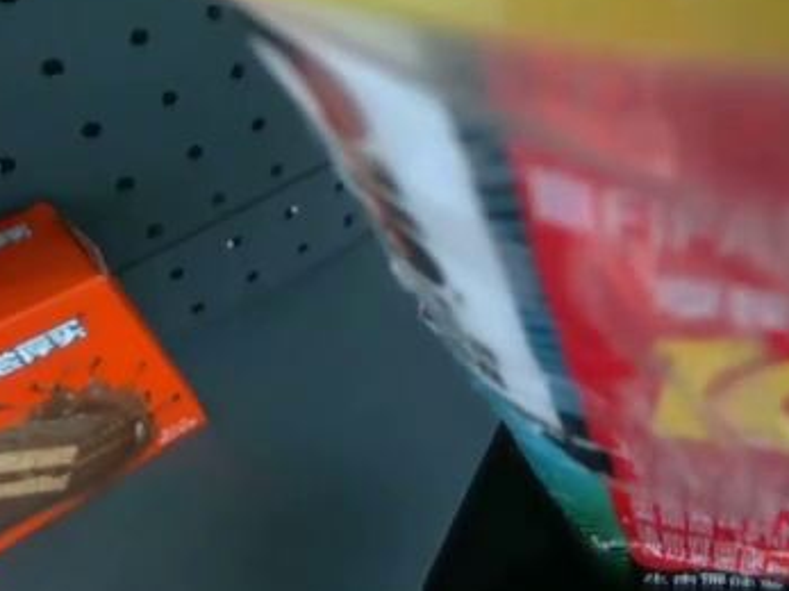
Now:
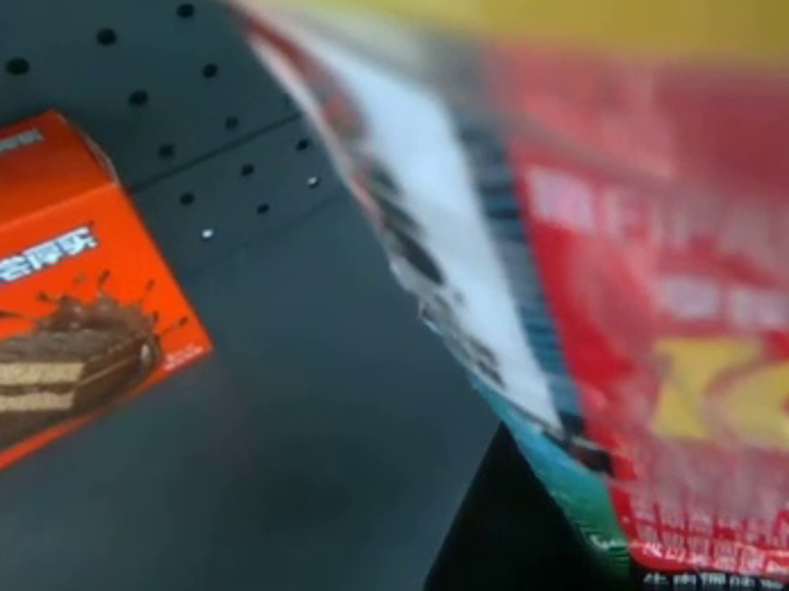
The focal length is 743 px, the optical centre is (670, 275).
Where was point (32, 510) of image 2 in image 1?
out of view
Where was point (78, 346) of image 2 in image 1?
[71, 430]
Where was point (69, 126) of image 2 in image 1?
[57, 217]
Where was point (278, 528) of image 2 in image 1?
out of view
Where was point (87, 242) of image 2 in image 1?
[78, 332]
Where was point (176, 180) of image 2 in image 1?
[165, 257]
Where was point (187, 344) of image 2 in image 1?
[181, 418]
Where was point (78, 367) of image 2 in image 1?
[72, 450]
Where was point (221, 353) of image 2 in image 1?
[216, 423]
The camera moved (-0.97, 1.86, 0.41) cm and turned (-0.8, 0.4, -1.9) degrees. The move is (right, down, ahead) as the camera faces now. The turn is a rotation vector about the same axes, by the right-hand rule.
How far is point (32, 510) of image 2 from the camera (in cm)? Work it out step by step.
Match in image 1: out of view, so can't triangulate
Depth by eye ~ 24.6 cm
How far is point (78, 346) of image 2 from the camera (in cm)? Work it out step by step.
Match in image 1: (71, 430)
Lens distortion: too large to triangulate
Depth by eye ~ 24.2 cm
